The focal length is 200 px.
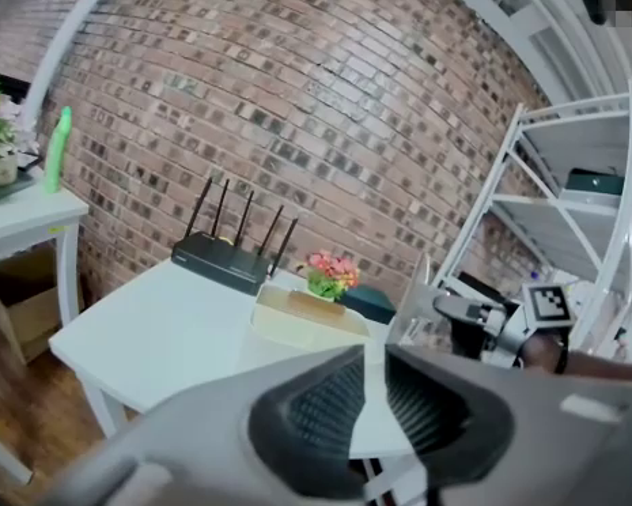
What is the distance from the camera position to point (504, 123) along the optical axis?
24.14 inches

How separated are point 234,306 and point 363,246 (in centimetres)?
50.2

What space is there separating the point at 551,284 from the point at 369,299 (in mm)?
555

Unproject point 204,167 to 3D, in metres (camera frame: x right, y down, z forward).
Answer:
(-0.397, -0.287, 0.668)

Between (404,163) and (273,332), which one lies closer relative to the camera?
(273,332)

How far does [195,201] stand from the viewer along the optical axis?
2.292 feet

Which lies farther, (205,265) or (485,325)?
(205,265)

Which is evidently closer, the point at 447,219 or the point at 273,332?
the point at 273,332

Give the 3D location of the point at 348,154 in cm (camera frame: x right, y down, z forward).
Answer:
(10.6, -35.1, 67.6)

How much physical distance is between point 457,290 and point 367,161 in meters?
0.601

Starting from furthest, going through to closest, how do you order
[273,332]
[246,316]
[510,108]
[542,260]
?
[542,260] → [510,108] → [246,316] → [273,332]

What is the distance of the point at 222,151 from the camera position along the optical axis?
0.656 metres

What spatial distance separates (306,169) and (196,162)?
390 mm

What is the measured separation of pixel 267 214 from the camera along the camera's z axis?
28.52 inches

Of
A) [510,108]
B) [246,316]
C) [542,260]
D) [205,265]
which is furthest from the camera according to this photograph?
[542,260]

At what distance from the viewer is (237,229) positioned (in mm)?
735

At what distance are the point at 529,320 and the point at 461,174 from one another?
0.783m

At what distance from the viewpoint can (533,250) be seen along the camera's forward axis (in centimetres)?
75.2

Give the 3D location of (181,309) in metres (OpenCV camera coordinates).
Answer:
(-0.267, 0.109, 0.379)

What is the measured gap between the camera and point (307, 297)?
0.365 metres

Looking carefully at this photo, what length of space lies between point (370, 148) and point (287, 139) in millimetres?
295

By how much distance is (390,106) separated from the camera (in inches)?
24.53

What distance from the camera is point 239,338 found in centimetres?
39.0
